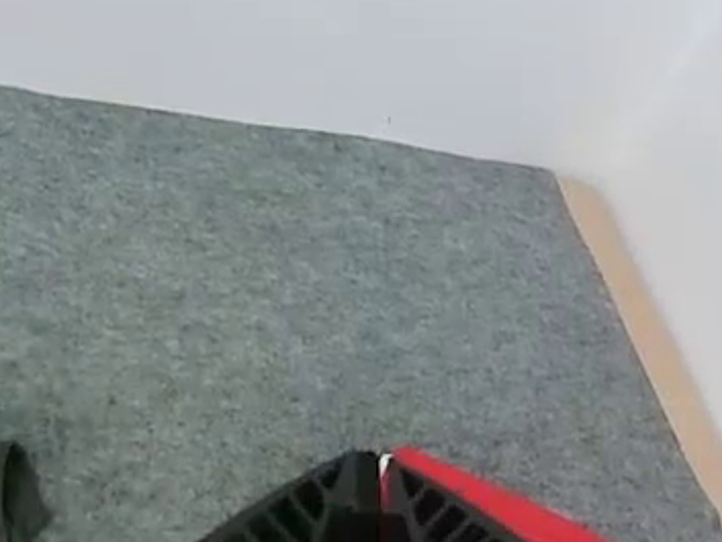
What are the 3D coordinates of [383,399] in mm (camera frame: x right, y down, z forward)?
(12, 72, 511)

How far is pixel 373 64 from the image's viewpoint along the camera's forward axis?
604mm

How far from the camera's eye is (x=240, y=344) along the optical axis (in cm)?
50.3

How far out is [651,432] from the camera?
1.882ft

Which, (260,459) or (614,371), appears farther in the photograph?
(614,371)

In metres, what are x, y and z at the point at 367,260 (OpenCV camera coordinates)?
(0.004, -0.006, 0.579)

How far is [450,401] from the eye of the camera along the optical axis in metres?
0.527

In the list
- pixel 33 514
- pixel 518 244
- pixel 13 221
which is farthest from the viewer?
pixel 518 244

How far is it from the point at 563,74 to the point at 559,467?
27.6 centimetres

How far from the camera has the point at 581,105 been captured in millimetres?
668

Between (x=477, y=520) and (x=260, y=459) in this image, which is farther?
(x=260, y=459)

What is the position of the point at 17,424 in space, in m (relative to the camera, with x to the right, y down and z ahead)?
(-0.156, 0.070, 0.430)

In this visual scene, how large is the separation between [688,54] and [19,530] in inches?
20.20

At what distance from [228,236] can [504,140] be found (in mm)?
238

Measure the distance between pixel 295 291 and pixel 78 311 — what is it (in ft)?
0.398

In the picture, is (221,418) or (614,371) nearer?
(221,418)

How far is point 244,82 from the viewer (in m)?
0.597

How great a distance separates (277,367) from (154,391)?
0.068 m

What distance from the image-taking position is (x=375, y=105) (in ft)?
2.077

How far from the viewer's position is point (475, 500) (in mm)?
425

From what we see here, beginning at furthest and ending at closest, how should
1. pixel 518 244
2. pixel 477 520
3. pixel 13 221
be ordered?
pixel 518 244 > pixel 13 221 > pixel 477 520

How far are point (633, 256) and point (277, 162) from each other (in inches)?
10.73

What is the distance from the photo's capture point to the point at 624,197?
2.315 feet
